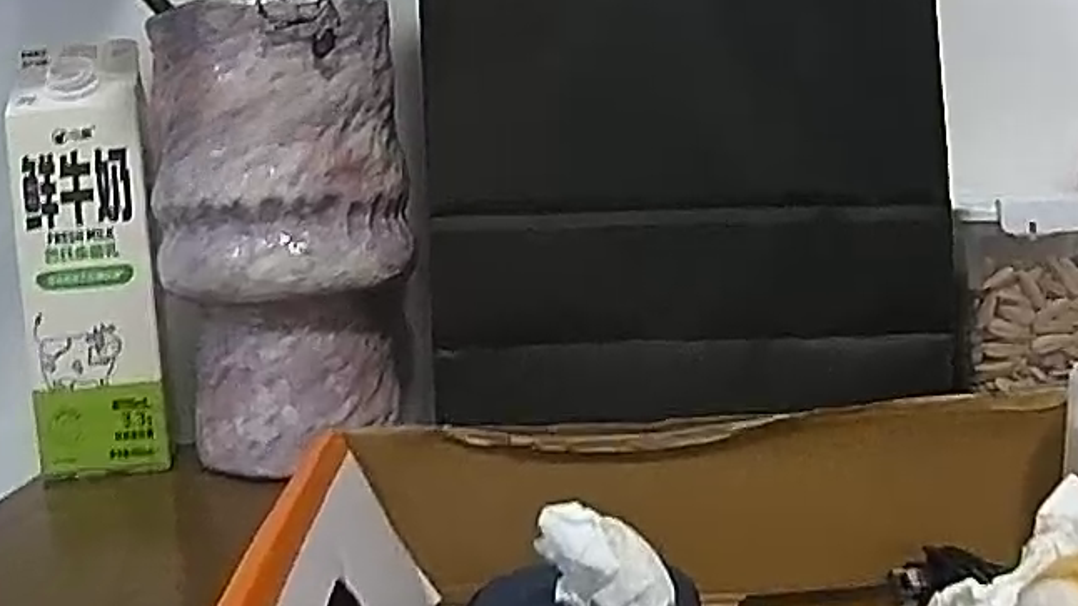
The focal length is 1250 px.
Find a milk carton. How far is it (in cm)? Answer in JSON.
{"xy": [85, 257], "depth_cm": 66.1}
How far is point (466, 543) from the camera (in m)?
0.419
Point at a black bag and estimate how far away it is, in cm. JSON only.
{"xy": [683, 99], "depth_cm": 58.1}
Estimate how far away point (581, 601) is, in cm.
33.1
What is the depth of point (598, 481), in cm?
41.1
